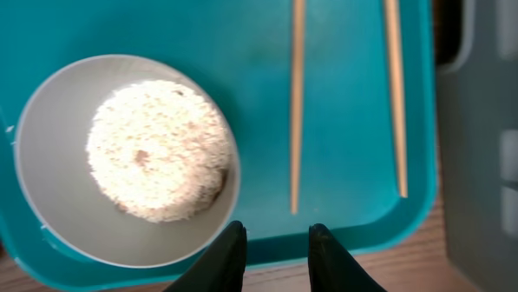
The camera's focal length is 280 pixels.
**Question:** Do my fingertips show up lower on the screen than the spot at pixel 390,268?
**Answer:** no

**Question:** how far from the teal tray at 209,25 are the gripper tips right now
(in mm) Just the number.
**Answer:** 142

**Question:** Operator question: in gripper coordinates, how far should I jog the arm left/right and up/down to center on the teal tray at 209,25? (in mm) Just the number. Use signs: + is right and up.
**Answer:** -44, 56

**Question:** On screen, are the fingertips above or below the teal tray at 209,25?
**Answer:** below

